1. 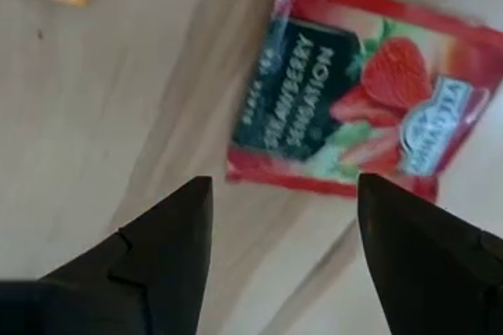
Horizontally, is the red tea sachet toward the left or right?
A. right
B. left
A. right
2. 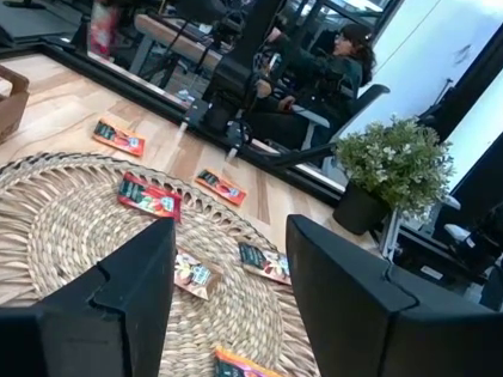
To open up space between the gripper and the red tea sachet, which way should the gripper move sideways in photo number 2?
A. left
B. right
B. right
